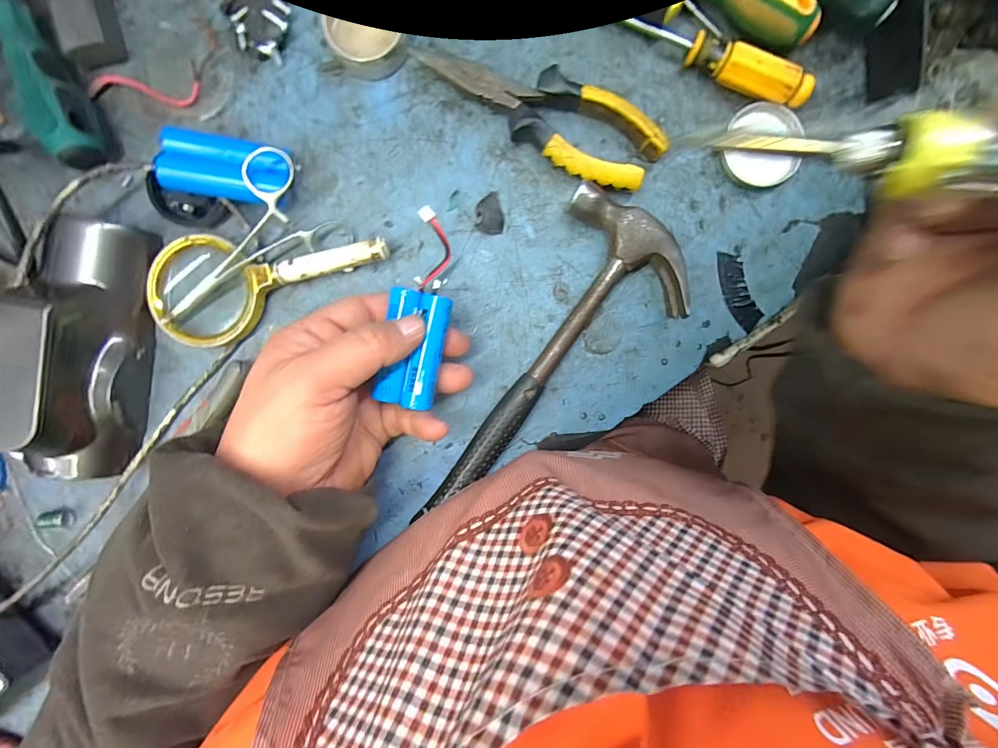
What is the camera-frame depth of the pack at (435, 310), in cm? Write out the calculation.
Edges: (430, 208), (395, 405)
Actual span parallel to the image plane ≈ 11.8 cm
Apparent span = √((430 − 395)² + (405 − 208)²) = 200 px
Focal length ≈ 420 px
Depth = focal length × actual span ÷ apparent span = 420 × 11.8 ÷ 200 = 24.8 cm
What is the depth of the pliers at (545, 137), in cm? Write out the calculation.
Edges: (409, 52), (645, 170)
Actual span parallel to the image plane ≈ 16.4 cm
Apparent span = √((645 − 409)² + (170 − 52)²) = 264 px
Depth = focal length × actual span ÷ apparent span = 420 × 16.4 ÷ 264 = 26.1 cm
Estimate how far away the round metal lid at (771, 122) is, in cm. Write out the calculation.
Edges: (762, 102), (762, 189)
Actual span parallel to the image plane ≈ 5.7 cm
Apparent span = 189 − 102 = 87 px
Depth = focal length × actual span ÷ apparent span = 420 × 5.7 ÷ 87 = 27.5 cm
